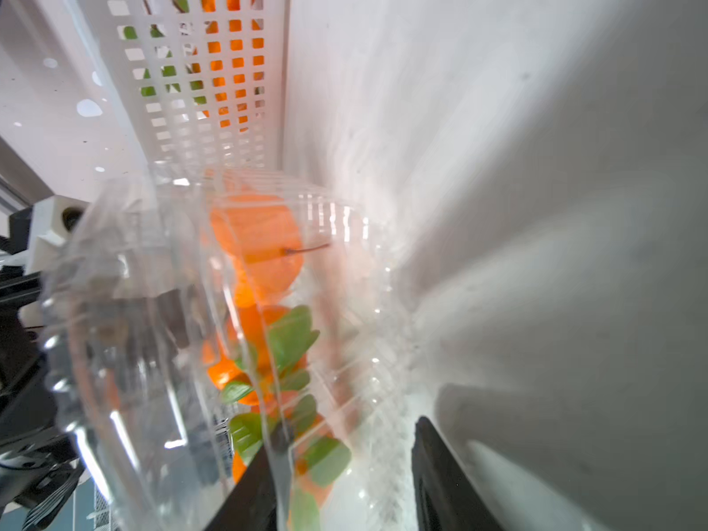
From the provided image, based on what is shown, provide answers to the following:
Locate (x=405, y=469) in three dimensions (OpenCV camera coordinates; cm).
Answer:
(2.2, 8.2, 13.0)

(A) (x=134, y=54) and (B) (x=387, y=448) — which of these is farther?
(A) (x=134, y=54)

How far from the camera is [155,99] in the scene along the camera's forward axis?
181 mm

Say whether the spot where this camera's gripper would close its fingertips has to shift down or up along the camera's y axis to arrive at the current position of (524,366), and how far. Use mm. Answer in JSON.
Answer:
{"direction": "up", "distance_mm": 29}

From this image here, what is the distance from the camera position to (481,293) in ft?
0.24

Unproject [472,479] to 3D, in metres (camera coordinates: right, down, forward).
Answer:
(0.035, 0.058, 0.088)

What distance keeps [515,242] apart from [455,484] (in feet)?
0.17

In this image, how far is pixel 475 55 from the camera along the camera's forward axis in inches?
2.43

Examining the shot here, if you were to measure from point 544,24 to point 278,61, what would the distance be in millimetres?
206

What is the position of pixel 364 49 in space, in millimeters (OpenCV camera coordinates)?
(4, -71, 105)

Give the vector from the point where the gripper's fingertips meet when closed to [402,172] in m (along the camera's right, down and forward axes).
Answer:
(0.015, -0.078, 0.000)

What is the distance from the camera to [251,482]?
0.222 ft

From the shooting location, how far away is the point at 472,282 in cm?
7.5

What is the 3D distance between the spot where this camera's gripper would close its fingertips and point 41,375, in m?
0.14

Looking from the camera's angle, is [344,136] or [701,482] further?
[344,136]

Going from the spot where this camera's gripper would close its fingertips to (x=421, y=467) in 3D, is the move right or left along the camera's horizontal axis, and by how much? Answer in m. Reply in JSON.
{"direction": "right", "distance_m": 0.018}

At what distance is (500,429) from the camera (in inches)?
2.93

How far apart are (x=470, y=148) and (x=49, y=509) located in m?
0.33

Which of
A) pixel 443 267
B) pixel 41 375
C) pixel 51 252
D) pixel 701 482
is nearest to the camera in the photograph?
pixel 701 482

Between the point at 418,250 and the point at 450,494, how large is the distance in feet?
0.19

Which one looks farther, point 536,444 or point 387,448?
point 387,448

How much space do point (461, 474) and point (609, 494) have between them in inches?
1.11

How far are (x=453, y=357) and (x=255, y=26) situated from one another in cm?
21.2

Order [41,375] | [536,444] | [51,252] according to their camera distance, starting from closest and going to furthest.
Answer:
[536,444]
[41,375]
[51,252]

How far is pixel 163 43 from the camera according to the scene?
16.2cm

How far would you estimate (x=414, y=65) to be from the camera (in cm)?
8.0

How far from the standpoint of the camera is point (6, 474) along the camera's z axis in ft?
0.57
